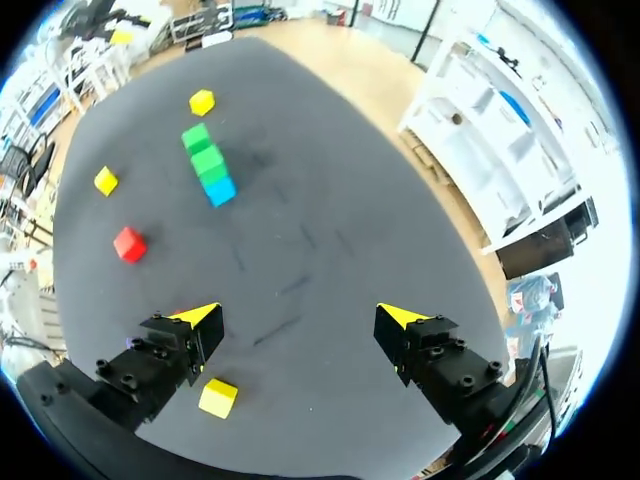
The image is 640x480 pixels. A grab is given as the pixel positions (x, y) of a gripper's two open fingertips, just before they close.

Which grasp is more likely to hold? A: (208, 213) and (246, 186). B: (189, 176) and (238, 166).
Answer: B

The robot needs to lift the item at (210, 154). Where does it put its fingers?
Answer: [[195, 188], [234, 167]]

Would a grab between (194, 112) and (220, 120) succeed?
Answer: No

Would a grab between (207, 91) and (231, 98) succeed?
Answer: No

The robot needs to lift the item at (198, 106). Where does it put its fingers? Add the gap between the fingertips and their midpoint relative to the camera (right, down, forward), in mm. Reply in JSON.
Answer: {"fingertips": [[186, 106], [220, 107]], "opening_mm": 82, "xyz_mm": [-191, -232, 303]}

